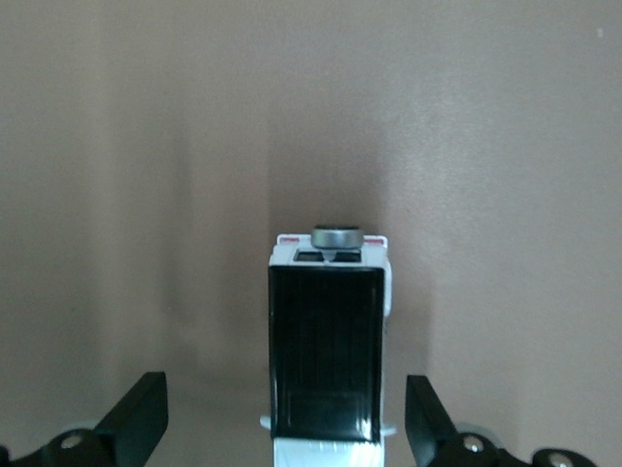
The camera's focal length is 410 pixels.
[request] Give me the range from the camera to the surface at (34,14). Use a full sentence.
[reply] The depth of the surface at (34,14) is 19.8 centimetres.
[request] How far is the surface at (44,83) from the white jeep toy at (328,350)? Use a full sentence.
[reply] As the crow flies, the surface at (44,83) to the white jeep toy at (328,350) is 18.8 centimetres.
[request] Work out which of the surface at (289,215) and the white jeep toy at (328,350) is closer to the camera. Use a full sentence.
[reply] Depth-wise, of the surface at (289,215) and the white jeep toy at (328,350), the nearer is the white jeep toy at (328,350).
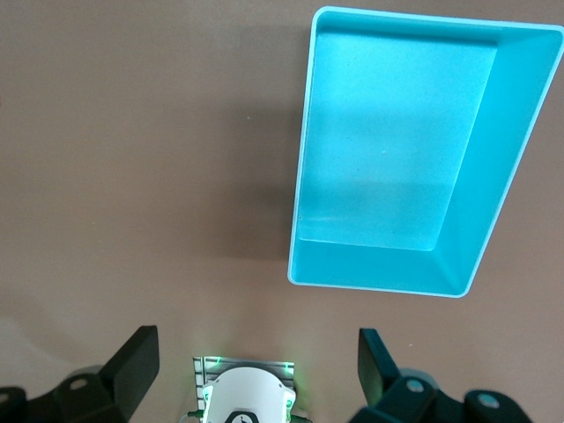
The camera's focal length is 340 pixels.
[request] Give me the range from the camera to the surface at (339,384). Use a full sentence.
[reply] The depth of the surface at (339,384) is 67.6 centimetres.
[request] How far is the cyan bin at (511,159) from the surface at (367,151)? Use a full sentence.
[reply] As the crow flies, the cyan bin at (511,159) to the surface at (367,151) is 17.0 centimetres.
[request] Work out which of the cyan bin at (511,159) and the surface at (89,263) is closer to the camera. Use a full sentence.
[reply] Depth-wise, of the cyan bin at (511,159) and the surface at (89,263), the nearer is the cyan bin at (511,159).
